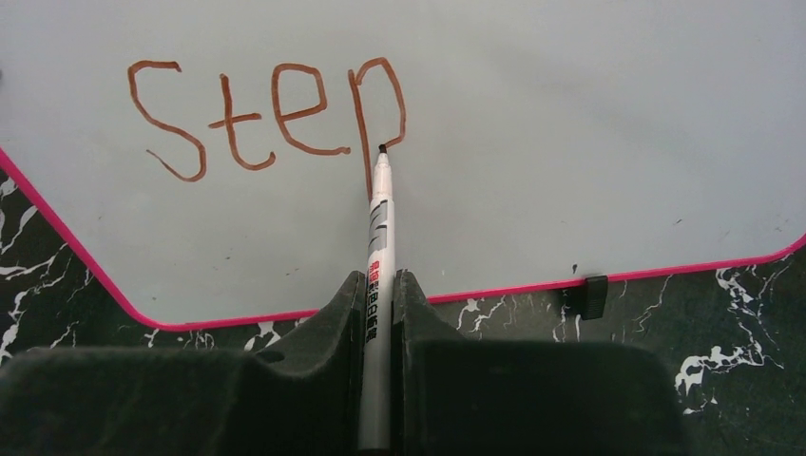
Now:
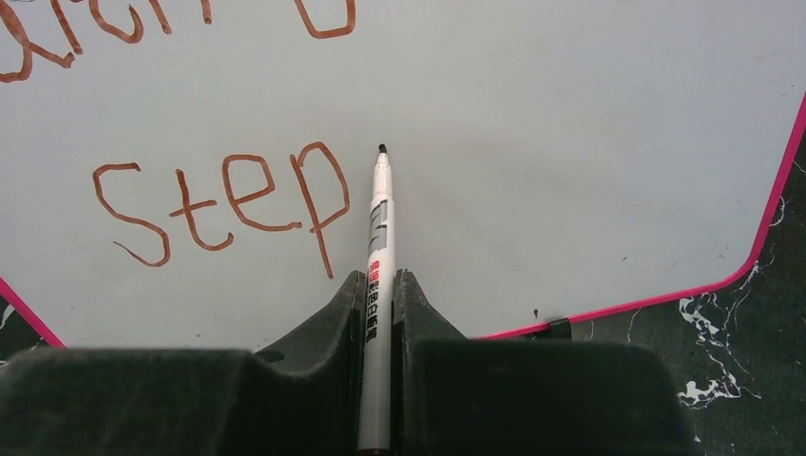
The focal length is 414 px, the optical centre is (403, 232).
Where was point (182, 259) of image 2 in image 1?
[219, 176]
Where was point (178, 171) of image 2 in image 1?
[222, 76]
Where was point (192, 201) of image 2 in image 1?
[235, 113]
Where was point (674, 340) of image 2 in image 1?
[706, 305]
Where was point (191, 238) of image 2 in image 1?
[230, 154]
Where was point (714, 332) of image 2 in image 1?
[747, 300]
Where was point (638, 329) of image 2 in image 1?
[671, 291]
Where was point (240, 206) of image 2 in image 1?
[287, 124]
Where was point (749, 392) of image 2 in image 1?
[772, 362]
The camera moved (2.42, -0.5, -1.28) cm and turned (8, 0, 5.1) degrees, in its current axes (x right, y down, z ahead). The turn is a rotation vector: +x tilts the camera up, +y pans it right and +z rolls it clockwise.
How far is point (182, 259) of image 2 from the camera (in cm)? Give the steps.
Same point in image 1: (219, 176)
Lens distortion: small
Corrected for the turn = (219, 176) rotated by (-8, 0, -5.1) degrees = (218, 250)
Parallax in x = 218 − 182 = 36 px
Pixels from centre = 218 − 403 = -185 px
Depth = (focal length × move right − pixels from centre × move ahead) ÷ parallax = (414 × 2.42 − (-185) × (-1.28)) ÷ 36 = (1001.88 − 236.8) ÷ 36 = 765.08 ÷ 36 = 21.3 cm
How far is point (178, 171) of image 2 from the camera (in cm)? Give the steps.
Same point in image 1: (222, 76)
Lens distortion: small
Corrected for the turn = (222, 76) rotated by (-8, 0, -5.1) degrees = (219, 155)
Parallax in x = 219 − 178 = 41 px
Pixels from centre = 219 − 403 = -184 px
Depth = (focal length × move right − pixels from centre × move ahead) ÷ parallax = (414 × 2.42 − (-184) × (-1.28)) ÷ 41 = (1001.88 − 235.52) ÷ 41 = 766.36 ÷ 41 = 18.7 cm
